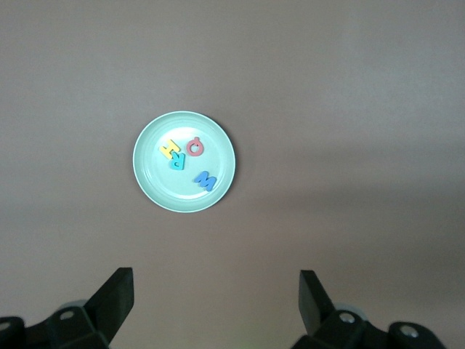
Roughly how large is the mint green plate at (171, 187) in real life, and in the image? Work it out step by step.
Actual size: about 20.0 cm
Edges: (133, 161), (235, 161)
Size in pixels = 235 - 133 = 102 px
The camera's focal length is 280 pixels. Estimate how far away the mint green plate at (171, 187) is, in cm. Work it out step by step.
Distance = focal length * actual size / size in pixels = 280 * 20.0 / 102 = 54.9 cm
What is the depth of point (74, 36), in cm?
53.3
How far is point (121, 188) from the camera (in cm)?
58.6
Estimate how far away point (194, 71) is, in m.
0.546
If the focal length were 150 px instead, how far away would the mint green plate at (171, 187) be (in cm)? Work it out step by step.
Distance = focal length * actual size / size in pixels = 150 * 20.0 / 102 = 29.4 cm
